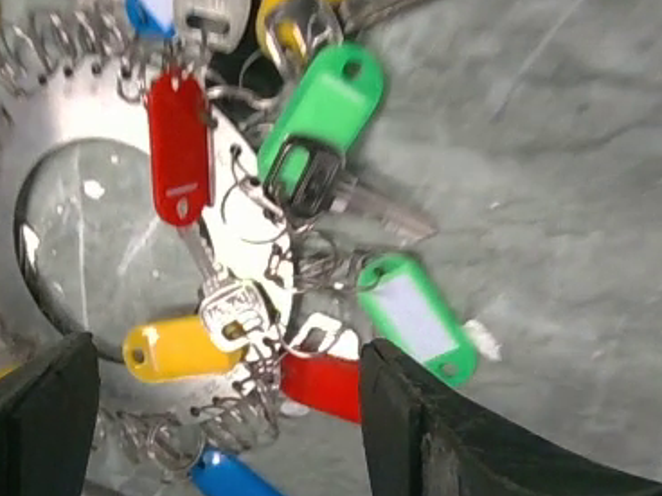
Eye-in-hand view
(1) Determine whether the spot at (98, 320) is positioned at a distance of less than 17 centimetres from the camera. Yes or no?
Solution: No.
(2) Now find how far the spot at (27, 135) is from the spot at (461, 103). In cm, please. A rough figure will do. Say it as you would aloud.
Solution: Fifteen centimetres.
(3) What's the distance to the spot at (258, 173) from the camera position in cm? A rough figure will do. Say it as you would aloud.
Solution: Twenty-three centimetres.
